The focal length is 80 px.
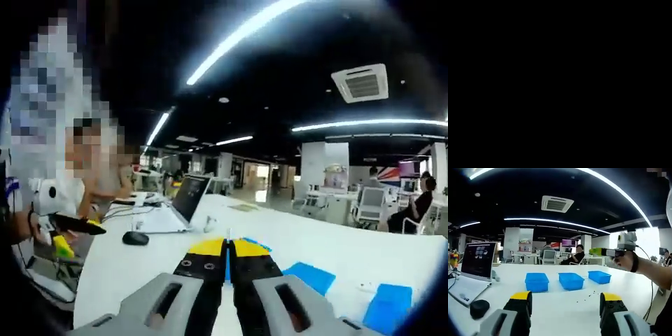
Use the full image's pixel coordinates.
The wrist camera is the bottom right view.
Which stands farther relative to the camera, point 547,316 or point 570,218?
point 570,218

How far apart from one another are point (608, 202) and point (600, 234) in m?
2.827

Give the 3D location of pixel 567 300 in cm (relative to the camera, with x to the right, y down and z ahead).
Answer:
(2.8, 20.2, 30.9)

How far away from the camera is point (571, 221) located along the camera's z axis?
3.898 meters

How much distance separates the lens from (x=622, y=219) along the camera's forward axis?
8.893 ft

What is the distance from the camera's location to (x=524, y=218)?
3.438 metres

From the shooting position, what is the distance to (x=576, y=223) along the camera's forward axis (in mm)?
3991

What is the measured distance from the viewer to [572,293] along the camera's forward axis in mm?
373

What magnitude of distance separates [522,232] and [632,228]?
18.747ft

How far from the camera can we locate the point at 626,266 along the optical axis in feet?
0.783

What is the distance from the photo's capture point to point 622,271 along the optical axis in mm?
807

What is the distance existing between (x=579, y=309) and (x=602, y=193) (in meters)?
2.504

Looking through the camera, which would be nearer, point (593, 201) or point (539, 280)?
point (539, 280)

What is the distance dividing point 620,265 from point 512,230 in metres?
5.298

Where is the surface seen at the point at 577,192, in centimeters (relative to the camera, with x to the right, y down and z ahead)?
(45.9, -161.9, 179.8)

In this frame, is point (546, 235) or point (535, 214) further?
point (546, 235)

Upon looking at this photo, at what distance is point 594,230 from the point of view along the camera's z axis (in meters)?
4.450
